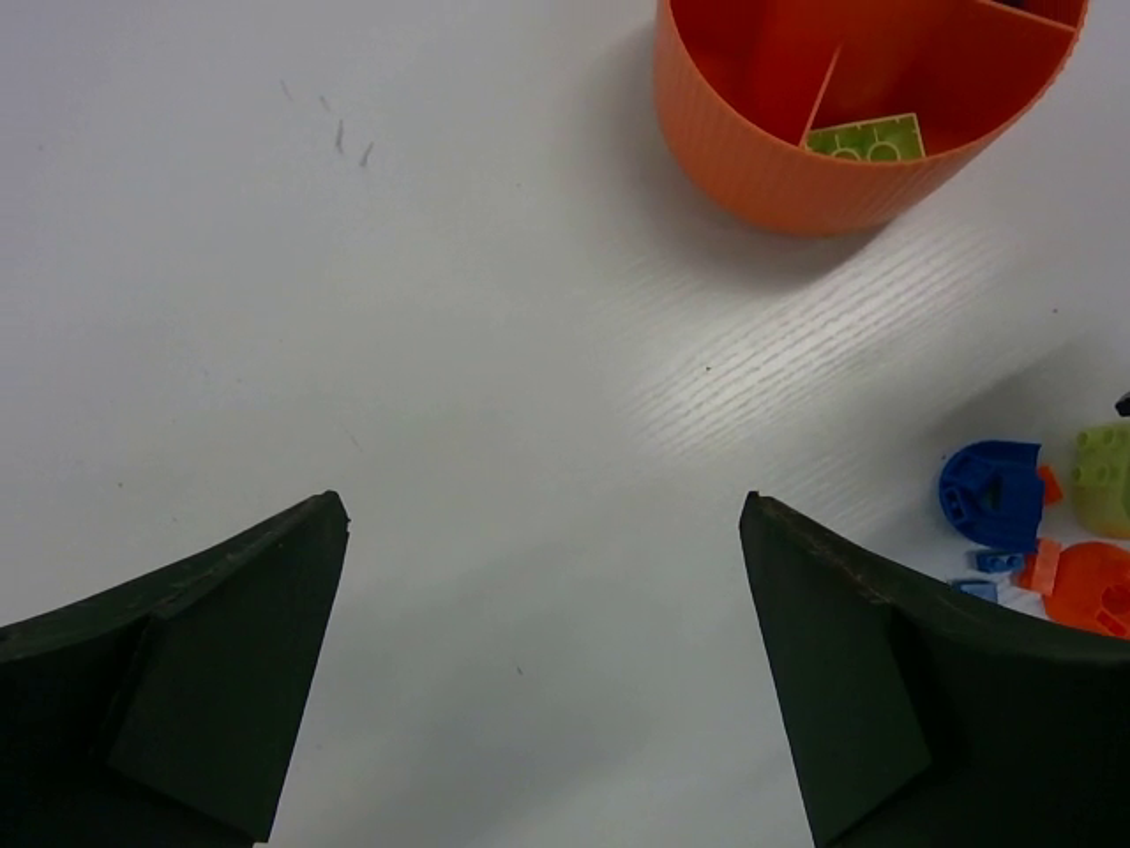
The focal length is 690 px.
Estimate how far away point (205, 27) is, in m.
0.356
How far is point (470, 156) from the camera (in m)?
0.341
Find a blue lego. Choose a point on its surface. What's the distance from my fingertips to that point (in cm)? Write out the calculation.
Where the fingertips would meet: at (540, 511), depth ≈ 14.9 cm
Blue lego: at (991, 486), depth ≈ 30.1 cm
Forward = object depth − fingertip depth = 30.1 − 14.9 = 15.2 cm
Right of the fingertips ≈ 19.1 cm
Down from the fingertips ≈ 0.9 cm
Distance = √(forward² + right² + down²) = √(15.2² + 19.1² + 0.9²) = 24.4 cm
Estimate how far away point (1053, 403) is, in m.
0.315
